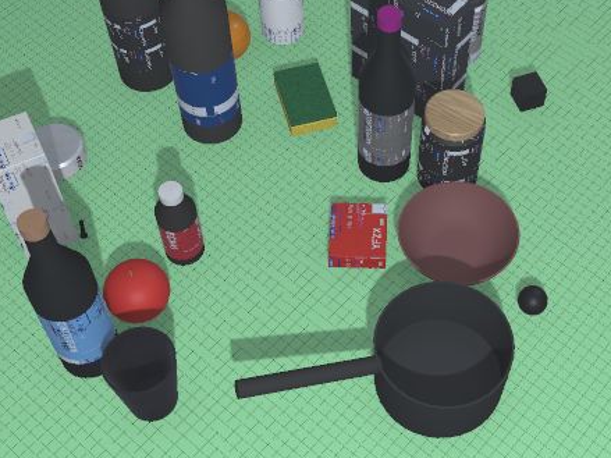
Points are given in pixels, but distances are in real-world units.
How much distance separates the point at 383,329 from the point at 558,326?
242mm

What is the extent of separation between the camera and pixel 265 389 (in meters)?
1.186

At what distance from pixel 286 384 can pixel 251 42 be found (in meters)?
0.652

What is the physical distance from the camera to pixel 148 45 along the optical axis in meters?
1.507

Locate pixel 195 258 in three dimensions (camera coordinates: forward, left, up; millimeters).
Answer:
(1411, 147, -39)

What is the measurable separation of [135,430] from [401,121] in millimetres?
519

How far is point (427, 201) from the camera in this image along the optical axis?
141.8 centimetres

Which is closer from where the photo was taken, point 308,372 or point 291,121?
point 308,372

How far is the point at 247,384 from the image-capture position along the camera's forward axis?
118.1 centimetres

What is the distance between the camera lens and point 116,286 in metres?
1.319

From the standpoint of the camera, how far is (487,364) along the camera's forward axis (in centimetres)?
131.2

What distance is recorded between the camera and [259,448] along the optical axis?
127.0cm

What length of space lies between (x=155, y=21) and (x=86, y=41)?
0.212 m

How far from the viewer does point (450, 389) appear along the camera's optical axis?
4.251 ft

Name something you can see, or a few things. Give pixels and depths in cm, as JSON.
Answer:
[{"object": "bottle", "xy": [178, 224], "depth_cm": 133.5}, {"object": "box", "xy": [22, 174], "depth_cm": 129.5}, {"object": "can", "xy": [61, 149], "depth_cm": 148.8}]

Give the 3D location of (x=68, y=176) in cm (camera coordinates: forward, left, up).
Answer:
(149.6, 33.4, 7.6)
